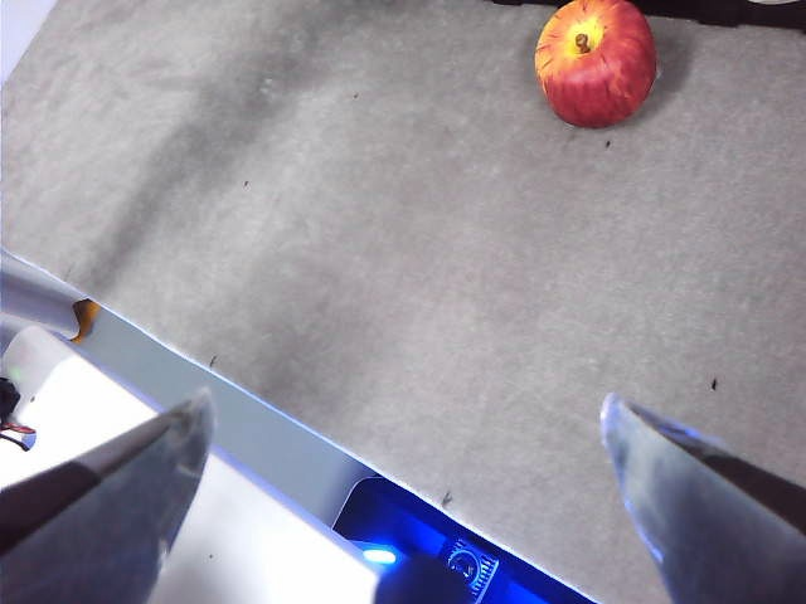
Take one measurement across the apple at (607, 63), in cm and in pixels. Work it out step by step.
Actual size: about 6.9 cm
Opposite edges: (535, 63), (655, 63)
Size in pixels = 655 - 535 = 120 px
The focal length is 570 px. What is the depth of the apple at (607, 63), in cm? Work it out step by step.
Distance = focal length * actual size / size in pixels = 570 * 6.9 / 120 = 32.8 cm
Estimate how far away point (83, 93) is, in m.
0.662
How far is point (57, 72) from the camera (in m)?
0.704
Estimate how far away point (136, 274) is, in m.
0.521
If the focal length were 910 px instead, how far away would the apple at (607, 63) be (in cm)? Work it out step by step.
Distance = focal length * actual size / size in pixels = 910 * 6.9 / 120 = 52.3 cm
